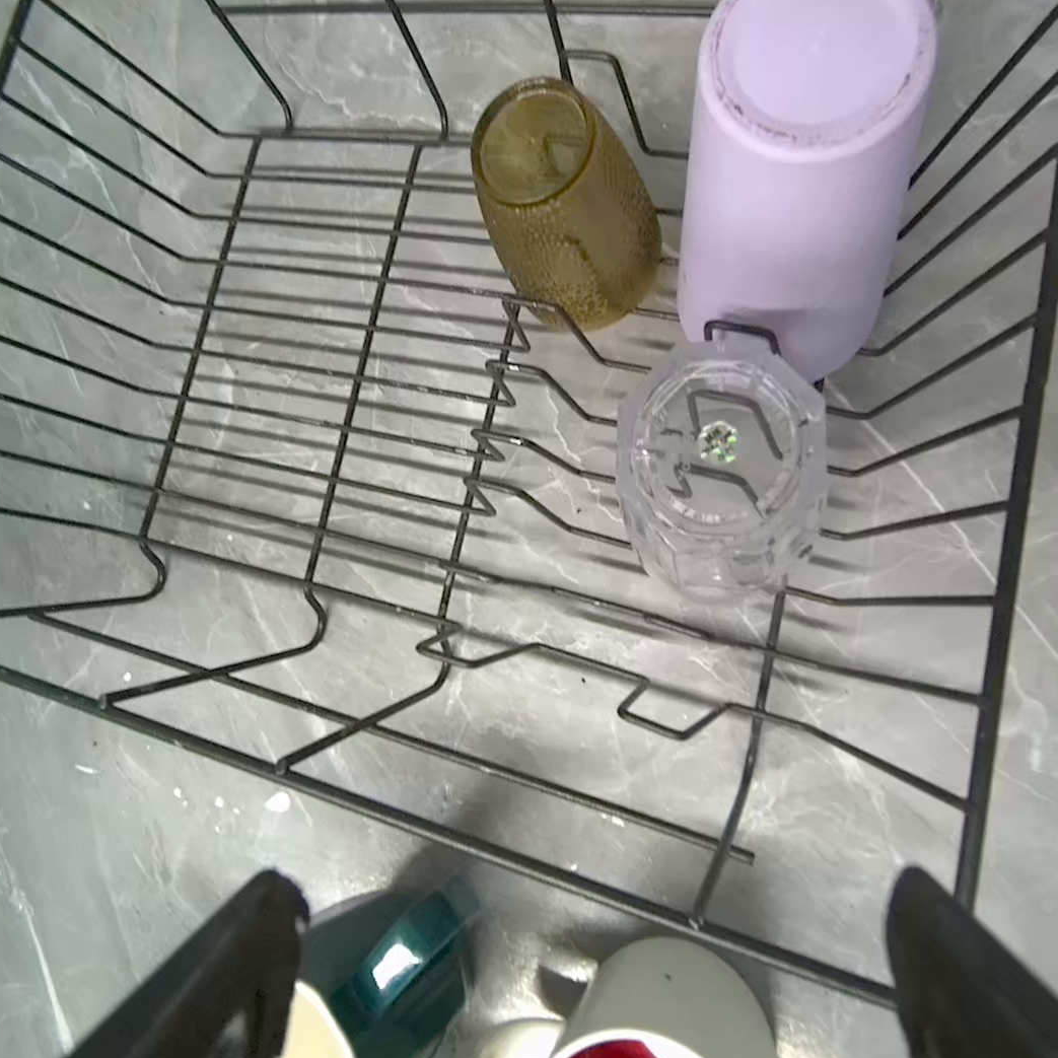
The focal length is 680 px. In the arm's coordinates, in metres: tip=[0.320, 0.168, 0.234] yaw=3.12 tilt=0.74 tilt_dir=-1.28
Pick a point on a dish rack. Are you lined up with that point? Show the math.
Dish rack: at (237, 455)
Where the gripper would land, going straight down: (716, 752)
Gap right in the image ≈ -0.258 m
Gap up in the image ≈ 0.147 m
Image right, in the arm's axes = (cos(yaw), sin(yaw)) = (cos(3.12), sin(3.12)) = (-1.000, 0.022)
Image up, in the arm's axes = (-sin(yaw), cos(yaw)) = (-0.022, -1.000)
Move = gap right × image right + gap up × image up = -0.258 × (-1.000, 0.022) + 0.147 × (-0.022, -1.000) = (0.255, -0.153) m
Goal = tip + move = (0.320, 0.168) + (0.255, -0.153) = (0.575, 0.015) m
Length of the move = √(0.255² + (-0.153)²) = 0.297 m
Lined up (within 0.02 m)? 0.297 ≥ 0.02, so no
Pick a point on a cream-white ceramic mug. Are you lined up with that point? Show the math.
Cream-white ceramic mug: at (677, 997)
Where the gripper would land, going straight down: (716, 752)
Gap right in the image ≈ -0.014 m
Gap up in the image ≈ -0.074 m
Image right, in the arm's axes = (cos(yaw), sin(yaw)) = (cos(3.12), sin(3.12)) = (-1.000, 0.022)
Image up, in the arm's axes = (-sin(yaw), cos(yaw)) = (-0.022, -1.000)
Move = gap right × image right + gap up × image up = -0.014 × (-1.000, 0.022) + (-0.074) × (-0.022, -1.000) = (0.016, 0.074) m
Goal = tip + move = (0.320, 0.168) + (0.016, 0.074) = (0.336, 0.242) m
Length of the move = √(0.016² + 0.074²) = 0.076 m
Lined up (within 0.02 m)? 0.076 ≥ 0.02, so no
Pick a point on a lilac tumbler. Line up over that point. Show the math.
Lilac tumbler: at (819, 46)
Where the gripper would land, going straight down: (716, 752)
Gap right in the image ≈ 0.049 m
Gap up in the image ≈ 0.178 m
Image right, in the arm's axes = (cos(yaw), sin(yaw)) = (cos(3.12), sin(3.12)) = (-1.000, 0.022)
Image up, in the arm's axes = (-sin(yaw), cos(yaw)) = (-0.022, -1.000)
Move = gap right × image right + gap up × image up = 0.049 × (-1.000, 0.022) + 0.178 × (-0.022, -1.000) = (-0.053, -0.177) m
Goal = tip + move = (0.320, 0.168) + (-0.053, -0.177) = (0.267, -0.009) m
Length of the move = √((-0.053)² + (-0.177)²) = 0.185 m
Lined up before moving (within 0.02 m)? 0.185 ≥ 0.02, so no
